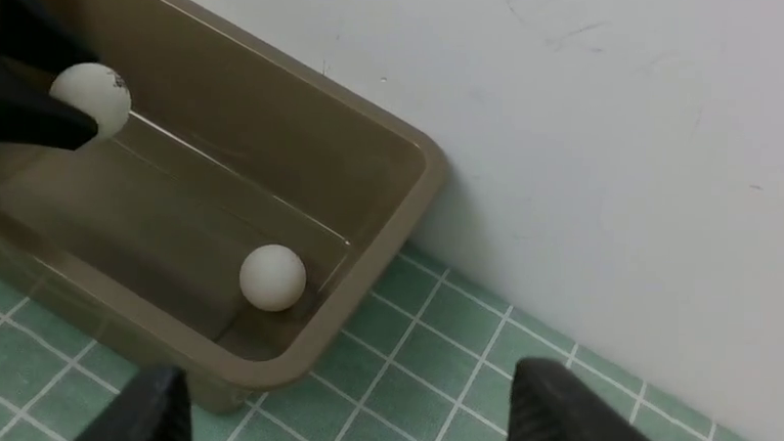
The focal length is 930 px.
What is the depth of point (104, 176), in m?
0.626
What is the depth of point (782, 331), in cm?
54.6
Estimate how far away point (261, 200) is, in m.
0.647
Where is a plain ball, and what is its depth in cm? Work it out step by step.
Location: (272, 273)
Endpoints: (272, 245), (272, 311)
Span in pixels = 311 − 245 = 66 px
Actual span ≈ 4.0 cm
Depth = focal length × actual span / span in pixels = 930 × 4.0 / 66 = 56.4 cm
